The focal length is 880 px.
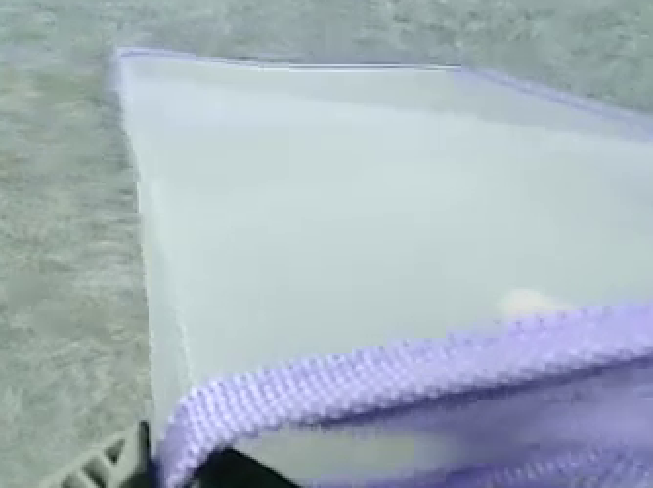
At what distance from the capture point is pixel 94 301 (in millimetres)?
245

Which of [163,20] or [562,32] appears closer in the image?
[163,20]

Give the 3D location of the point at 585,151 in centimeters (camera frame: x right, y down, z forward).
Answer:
(8.6, -3.0, 31.0)

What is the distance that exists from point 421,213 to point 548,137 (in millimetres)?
70

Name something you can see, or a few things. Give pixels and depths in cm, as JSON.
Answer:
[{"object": "pouch", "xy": [384, 211], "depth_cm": 26.3}]

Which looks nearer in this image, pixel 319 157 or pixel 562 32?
pixel 319 157

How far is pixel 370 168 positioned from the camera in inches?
11.06

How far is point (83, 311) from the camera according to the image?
0.242 meters

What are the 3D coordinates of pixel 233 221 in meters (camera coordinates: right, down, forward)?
(-0.026, -0.006, 0.251)

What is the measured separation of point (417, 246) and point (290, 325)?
0.049 m

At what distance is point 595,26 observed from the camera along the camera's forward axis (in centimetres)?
37.8

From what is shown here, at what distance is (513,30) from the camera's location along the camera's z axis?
0.369m

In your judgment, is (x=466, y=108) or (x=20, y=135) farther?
(x=466, y=108)

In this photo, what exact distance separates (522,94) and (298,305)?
0.502ft

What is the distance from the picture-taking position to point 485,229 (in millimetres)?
267

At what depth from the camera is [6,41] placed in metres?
0.317

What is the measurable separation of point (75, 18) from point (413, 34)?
13.0 centimetres

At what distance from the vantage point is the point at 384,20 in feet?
1.183
